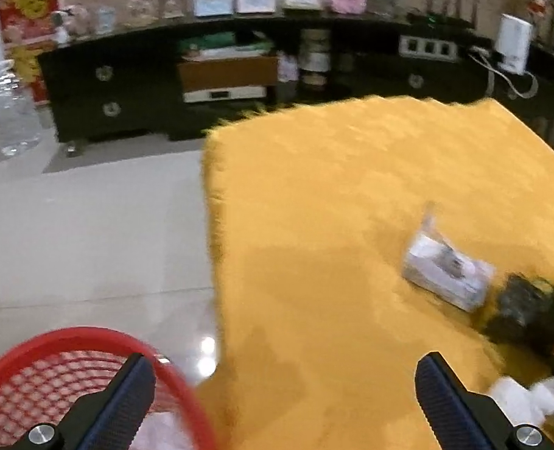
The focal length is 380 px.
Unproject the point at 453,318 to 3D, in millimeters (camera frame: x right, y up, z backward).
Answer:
(137, -70, -263)

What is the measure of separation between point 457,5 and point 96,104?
153.0 cm

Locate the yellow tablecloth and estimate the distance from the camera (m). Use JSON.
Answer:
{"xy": [343, 197], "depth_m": 0.383}

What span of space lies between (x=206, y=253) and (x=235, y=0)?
0.894m

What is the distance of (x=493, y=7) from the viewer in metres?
1.518

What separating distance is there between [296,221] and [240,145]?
166 millimetres

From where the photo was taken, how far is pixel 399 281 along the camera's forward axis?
0.294 meters

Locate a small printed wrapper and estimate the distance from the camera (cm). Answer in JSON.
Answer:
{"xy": [448, 269], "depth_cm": 26.1}

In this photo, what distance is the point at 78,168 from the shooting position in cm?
122.7

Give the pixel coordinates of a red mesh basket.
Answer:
[83,380]

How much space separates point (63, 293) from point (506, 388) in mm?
886

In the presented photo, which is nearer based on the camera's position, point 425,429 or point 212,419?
point 425,429

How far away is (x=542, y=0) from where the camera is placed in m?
1.266

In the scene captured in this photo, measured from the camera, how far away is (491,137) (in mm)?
532

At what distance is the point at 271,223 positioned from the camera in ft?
1.147

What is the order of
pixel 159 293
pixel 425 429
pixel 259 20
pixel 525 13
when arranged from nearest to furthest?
pixel 425 429 → pixel 159 293 → pixel 259 20 → pixel 525 13

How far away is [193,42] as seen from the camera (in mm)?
1213

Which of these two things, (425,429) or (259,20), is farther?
(259,20)

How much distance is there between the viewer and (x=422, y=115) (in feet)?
1.882

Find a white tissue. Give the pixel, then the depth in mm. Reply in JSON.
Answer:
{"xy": [529, 397], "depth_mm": 176}

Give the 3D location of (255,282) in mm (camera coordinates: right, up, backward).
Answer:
(-17, -45, -293)
